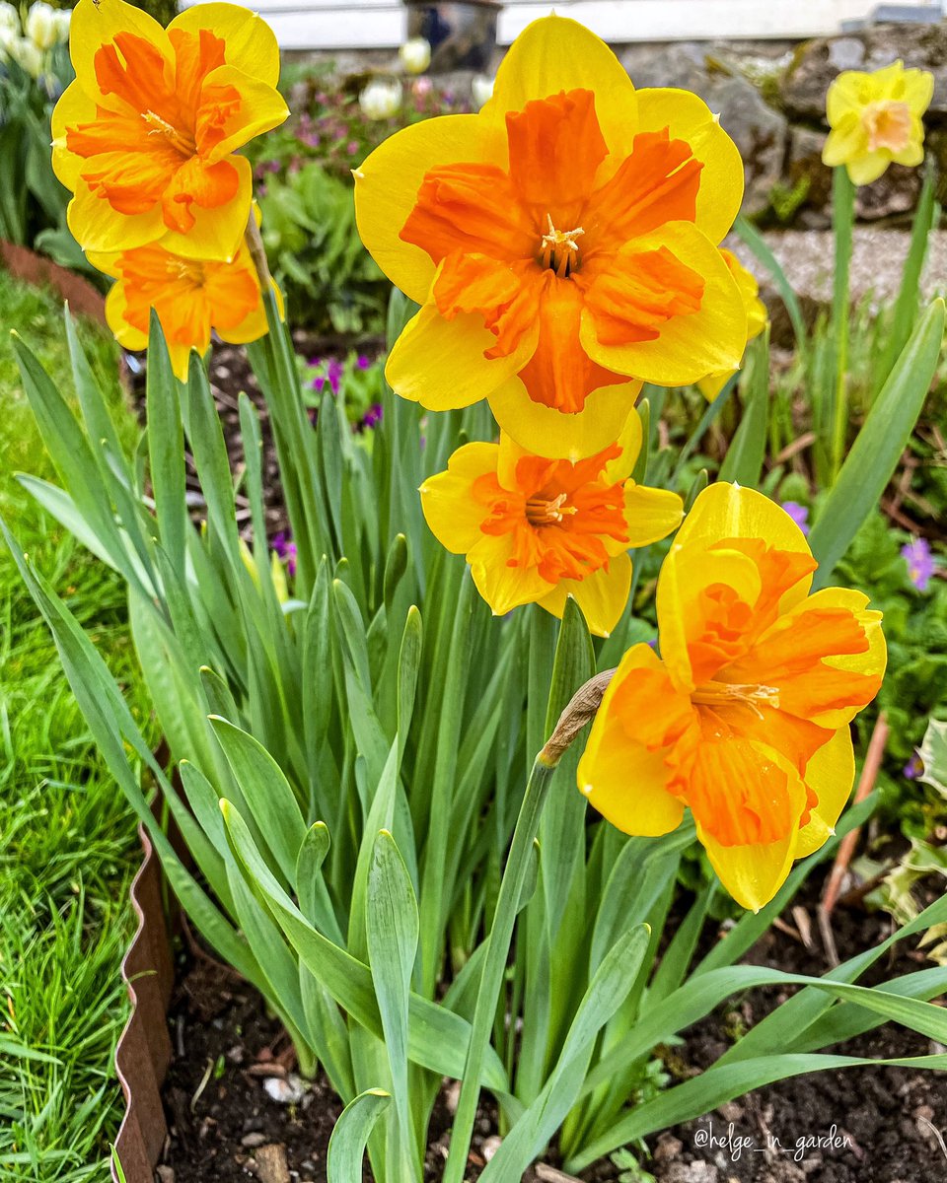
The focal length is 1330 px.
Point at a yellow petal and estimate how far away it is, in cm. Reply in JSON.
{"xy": [403, 183], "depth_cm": 30.4}
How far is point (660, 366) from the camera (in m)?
0.298
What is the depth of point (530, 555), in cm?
35.4
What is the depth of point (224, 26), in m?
0.363
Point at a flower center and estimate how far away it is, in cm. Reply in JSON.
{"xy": [736, 696], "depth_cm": 29.6}
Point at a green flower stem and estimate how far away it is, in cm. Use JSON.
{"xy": [840, 310], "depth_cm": 72.4}
